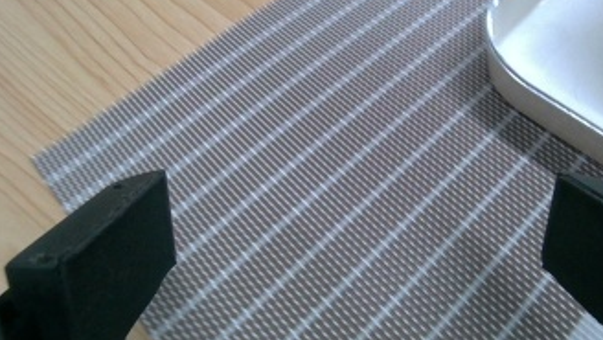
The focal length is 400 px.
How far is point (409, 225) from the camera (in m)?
0.119
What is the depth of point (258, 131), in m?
0.137
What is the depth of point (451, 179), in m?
0.126
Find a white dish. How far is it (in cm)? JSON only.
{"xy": [596, 68], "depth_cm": 14.3}
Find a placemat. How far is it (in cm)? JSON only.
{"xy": [361, 170], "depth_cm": 12.8}
